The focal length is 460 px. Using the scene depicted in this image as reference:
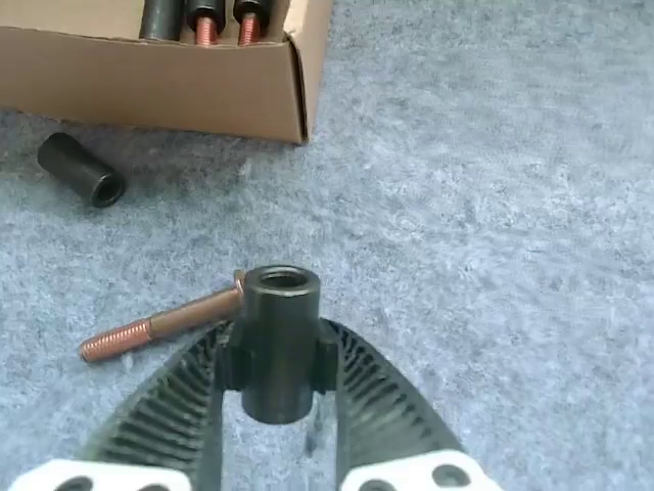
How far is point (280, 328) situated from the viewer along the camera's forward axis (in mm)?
111

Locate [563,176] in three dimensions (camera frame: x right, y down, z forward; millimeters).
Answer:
(105, -26, 201)

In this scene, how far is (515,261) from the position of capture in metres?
0.191

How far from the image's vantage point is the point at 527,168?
203 millimetres

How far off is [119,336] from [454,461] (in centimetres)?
14.2

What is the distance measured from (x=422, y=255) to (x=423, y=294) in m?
0.016

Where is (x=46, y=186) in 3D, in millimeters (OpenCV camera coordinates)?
(-122, -22, 208)

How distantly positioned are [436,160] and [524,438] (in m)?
0.115

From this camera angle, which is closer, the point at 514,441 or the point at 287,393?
the point at 287,393

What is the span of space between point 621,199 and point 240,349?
0.175 metres

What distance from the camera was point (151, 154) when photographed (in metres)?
0.210

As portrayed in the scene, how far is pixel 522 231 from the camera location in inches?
7.67

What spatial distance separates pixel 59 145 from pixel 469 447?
20.0 centimetres

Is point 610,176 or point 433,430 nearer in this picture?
point 433,430

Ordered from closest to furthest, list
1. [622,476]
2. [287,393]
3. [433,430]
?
[433,430], [287,393], [622,476]

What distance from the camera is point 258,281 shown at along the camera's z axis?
115mm

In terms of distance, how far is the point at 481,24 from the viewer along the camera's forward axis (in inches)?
8.96

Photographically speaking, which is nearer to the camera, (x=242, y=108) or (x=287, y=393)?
(x=287, y=393)

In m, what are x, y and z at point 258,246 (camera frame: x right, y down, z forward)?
(-0.026, 0.004, 0.196)

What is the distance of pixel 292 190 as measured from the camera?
20.3cm

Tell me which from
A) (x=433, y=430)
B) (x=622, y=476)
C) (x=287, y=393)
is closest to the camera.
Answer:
(x=433, y=430)

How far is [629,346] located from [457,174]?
94 millimetres

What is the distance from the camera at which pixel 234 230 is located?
19.8 centimetres
